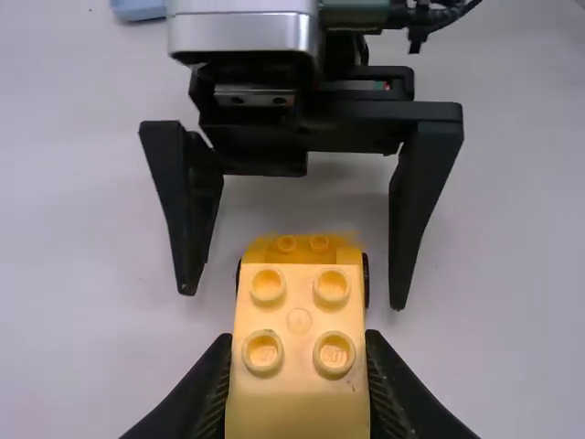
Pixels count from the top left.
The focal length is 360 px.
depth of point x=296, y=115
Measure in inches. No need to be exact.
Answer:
6 in
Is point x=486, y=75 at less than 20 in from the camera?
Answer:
yes
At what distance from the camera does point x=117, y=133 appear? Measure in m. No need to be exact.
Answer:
0.28 m
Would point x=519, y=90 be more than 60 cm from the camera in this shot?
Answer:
no
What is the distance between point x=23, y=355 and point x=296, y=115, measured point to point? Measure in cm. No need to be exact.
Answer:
18 cm
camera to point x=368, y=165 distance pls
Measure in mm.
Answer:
235 mm
